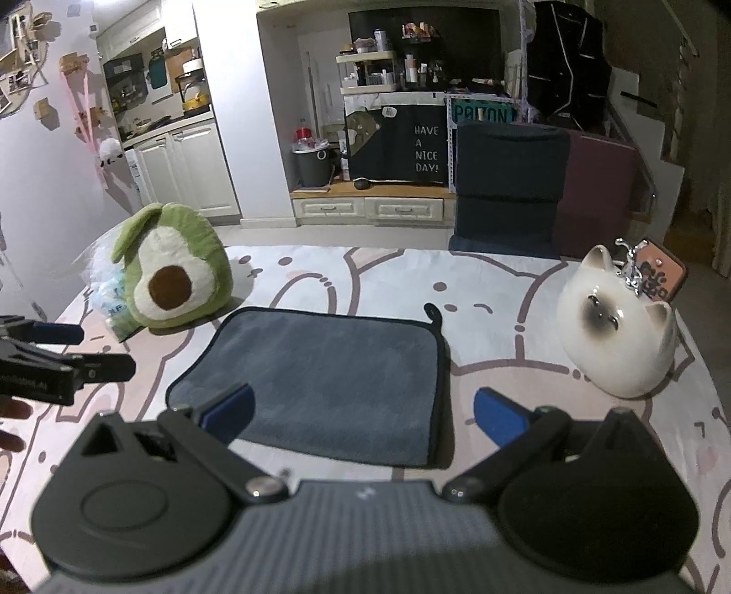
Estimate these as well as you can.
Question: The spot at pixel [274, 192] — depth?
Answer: The depth is 2152 millimeters.

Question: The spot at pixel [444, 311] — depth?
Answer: The depth is 441 millimeters.

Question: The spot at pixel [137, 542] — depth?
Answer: The depth is 34 millimeters.

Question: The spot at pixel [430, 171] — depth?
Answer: The depth is 1918 millimeters.

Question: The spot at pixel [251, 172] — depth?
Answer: The depth is 2074 millimeters.

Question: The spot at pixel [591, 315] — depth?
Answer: The depth is 309 millimeters.

